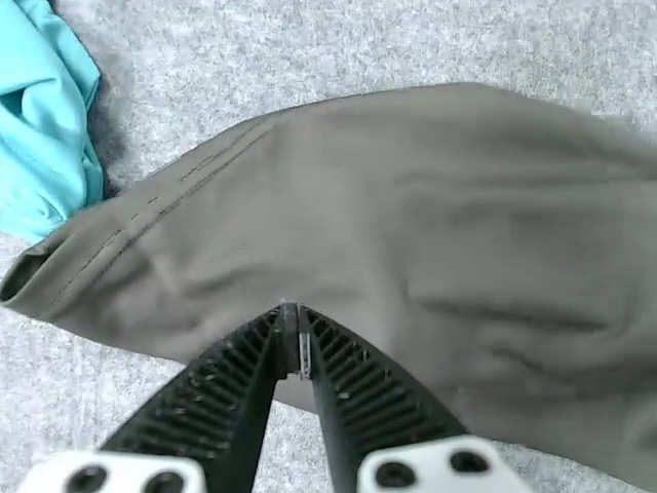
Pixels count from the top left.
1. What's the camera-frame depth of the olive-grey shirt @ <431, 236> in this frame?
21.9 cm
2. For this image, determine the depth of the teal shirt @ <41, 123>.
19.0 cm
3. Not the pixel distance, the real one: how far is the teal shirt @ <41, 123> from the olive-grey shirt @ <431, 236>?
17.4 cm
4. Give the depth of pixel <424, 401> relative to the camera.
9.2 cm
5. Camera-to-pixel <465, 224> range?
21.9 cm
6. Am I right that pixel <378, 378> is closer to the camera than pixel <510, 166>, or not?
Yep
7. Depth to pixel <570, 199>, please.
22.1 cm
